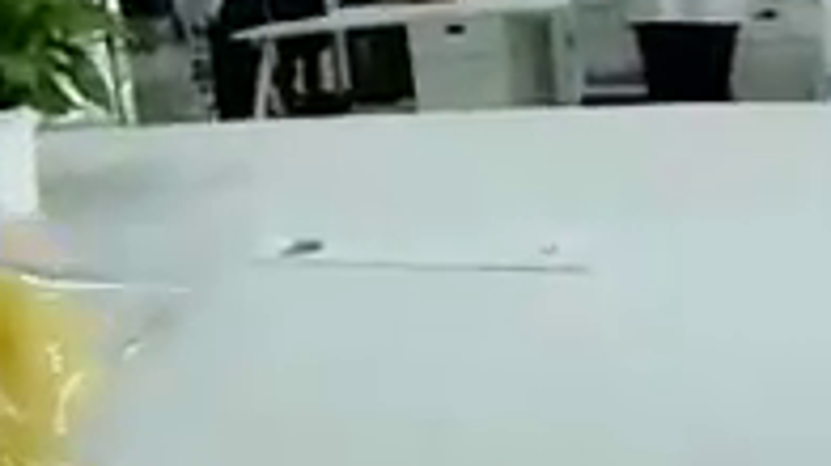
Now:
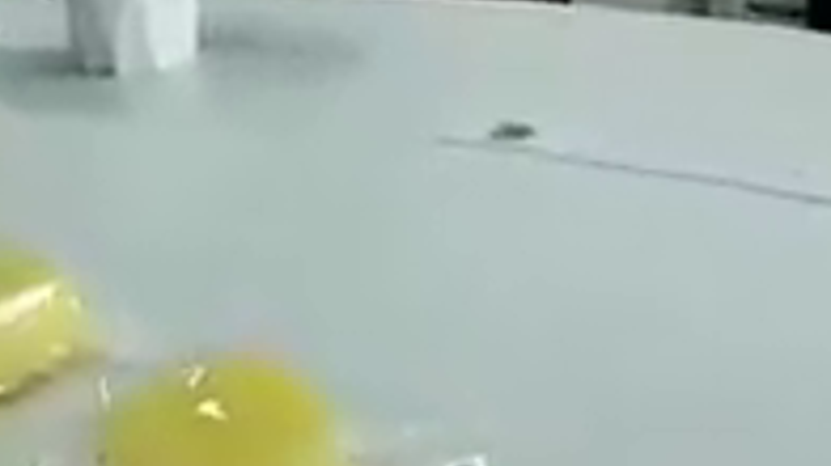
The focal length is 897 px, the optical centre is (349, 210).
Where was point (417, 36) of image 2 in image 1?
[243, 163]
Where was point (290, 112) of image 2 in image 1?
[117, 250]
